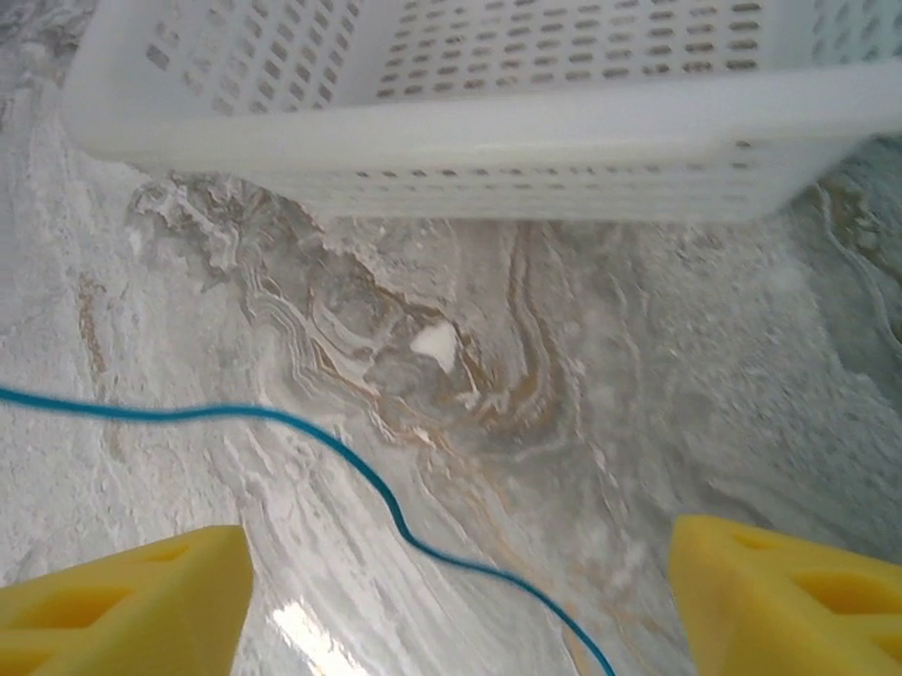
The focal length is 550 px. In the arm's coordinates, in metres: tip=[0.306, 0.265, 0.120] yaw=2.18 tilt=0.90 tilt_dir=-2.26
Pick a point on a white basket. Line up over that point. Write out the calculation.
White basket: pixel (486, 109)
Where the gripper would land: (557, 559)
Offset right in the picture ≈ 0.011 m (measured parallel to the ground, though from here the point appears left of the landing spot)
Offset up in the picture ≈ 0.087 m
Picture right, in the arm's axes = (cos(yaw), sin(yaw)) = (cos(2.18), sin(2.18)) = (-0.572, 0.820)
Picture up, in the arm's axes = (-sin(yaw), cos(yaw)) = (-0.820, -0.572)
Move = offset right × picture right + offset up × picture up = 0.011 × (-0.572, 0.820) + 0.087 × (-0.820, -0.572) = (-0.078, -0.041) m
Goal = tip + move = (0.306, 0.265) + (-0.078, -0.041) = (0.228, 0.224) m
Distance to move = √((-0.078)² + (-0.041)²) = 0.088 m
Lined up before the move (within 0.02 m)? 0.088 ≥ 0.02, so no
